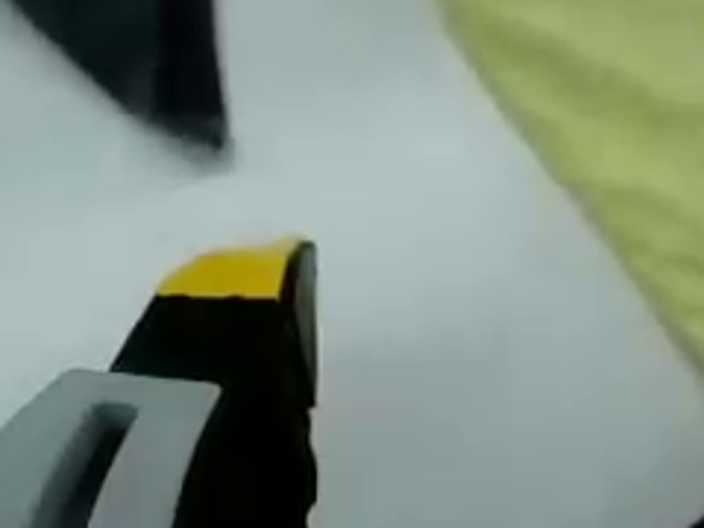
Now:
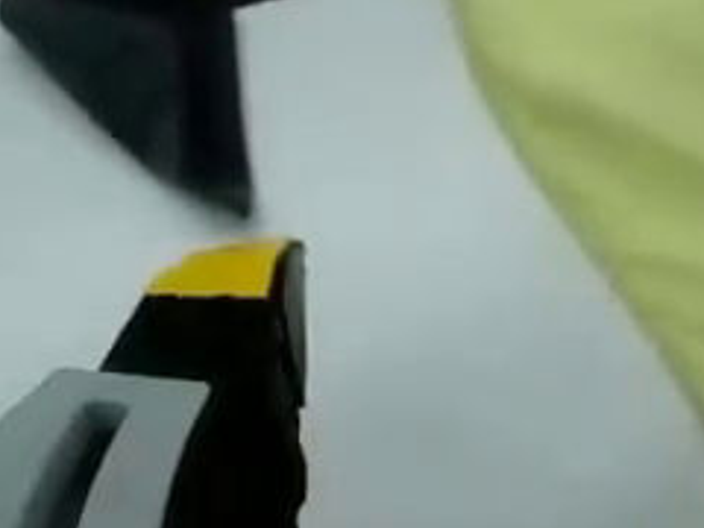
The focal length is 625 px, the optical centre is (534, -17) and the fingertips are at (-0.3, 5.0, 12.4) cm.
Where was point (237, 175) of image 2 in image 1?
[211, 108]
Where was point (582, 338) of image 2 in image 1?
[563, 272]
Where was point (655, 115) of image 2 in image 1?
[623, 61]
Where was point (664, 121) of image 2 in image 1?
[632, 67]
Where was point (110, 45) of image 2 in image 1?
out of view
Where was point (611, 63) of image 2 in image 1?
[578, 13]
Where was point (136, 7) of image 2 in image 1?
out of view
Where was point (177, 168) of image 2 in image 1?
[152, 103]
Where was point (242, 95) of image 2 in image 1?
[218, 34]
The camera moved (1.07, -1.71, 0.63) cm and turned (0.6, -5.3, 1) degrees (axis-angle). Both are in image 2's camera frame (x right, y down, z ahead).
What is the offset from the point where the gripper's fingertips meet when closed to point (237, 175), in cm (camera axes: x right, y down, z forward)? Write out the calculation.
Match in image 1: (211, 108)
Lens distortion: too large to triangulate
Depth ~ 16.9 cm
Right of the camera ~ -9.1 cm
Down from the camera ~ 5.9 cm
Offset = (right, down, depth) - fingertips = (-9.1, 5.9, 16.9) - (-0.3, 5.0, 12.4) = (-8.8, 0.9, 4.5) cm
Between the fingers? no
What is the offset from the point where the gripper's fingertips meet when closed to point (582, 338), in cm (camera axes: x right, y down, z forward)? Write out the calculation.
Match in image 1: (563, 272)
Lens distortion: too large to triangulate
Depth ~ 15.7 cm
Right of the camera ~ 1.4 cm
Down from the camera ~ 10.1 cm
Offset = (right, down, depth) - fingertips = (1.4, 10.1, 15.7) - (-0.3, 5.0, 12.4) = (1.7, 5.1, 3.3) cm
Between the fingers? no
